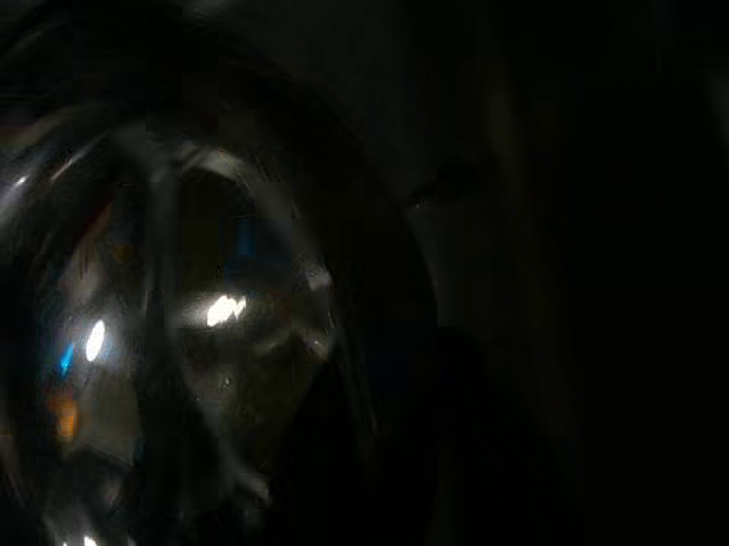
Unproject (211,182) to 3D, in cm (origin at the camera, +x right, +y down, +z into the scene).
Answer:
(-4.7, -2.6, 13.7)

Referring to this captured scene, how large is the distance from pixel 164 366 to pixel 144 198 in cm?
5.4

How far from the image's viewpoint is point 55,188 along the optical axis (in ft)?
0.483

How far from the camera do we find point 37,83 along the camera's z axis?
4.91 inches

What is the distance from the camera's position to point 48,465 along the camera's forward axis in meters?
0.148

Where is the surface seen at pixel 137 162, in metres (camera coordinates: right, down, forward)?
(-0.072, -0.034, 0.143)

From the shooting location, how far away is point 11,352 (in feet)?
0.488

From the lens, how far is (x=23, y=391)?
0.489ft

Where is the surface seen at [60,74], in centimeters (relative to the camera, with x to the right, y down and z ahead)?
(-8.3, -5.2, 12.3)

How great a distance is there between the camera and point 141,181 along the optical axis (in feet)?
0.478

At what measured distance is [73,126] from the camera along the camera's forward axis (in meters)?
0.137

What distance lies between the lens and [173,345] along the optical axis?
0.144 m

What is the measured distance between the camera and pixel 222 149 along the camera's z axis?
13.0 centimetres
